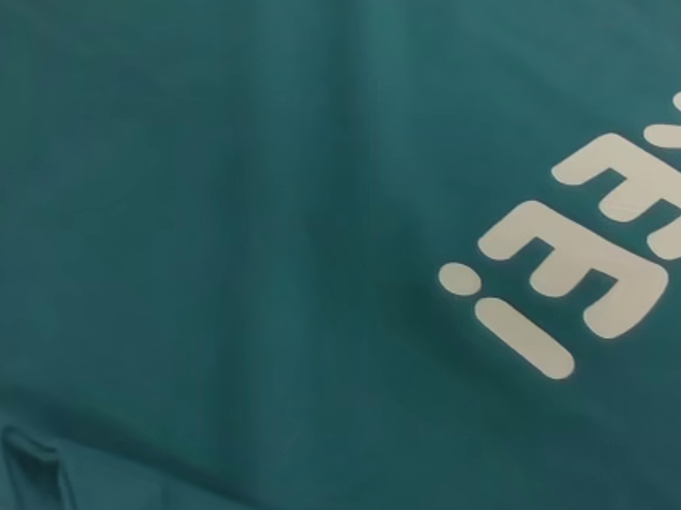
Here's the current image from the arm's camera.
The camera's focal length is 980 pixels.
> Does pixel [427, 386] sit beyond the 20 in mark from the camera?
nope
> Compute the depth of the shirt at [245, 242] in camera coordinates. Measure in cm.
32.1 cm
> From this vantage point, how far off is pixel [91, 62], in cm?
38.0 cm
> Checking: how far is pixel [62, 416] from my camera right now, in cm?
27.7 cm
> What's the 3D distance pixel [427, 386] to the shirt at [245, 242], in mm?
79 mm
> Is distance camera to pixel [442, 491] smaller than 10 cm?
nope
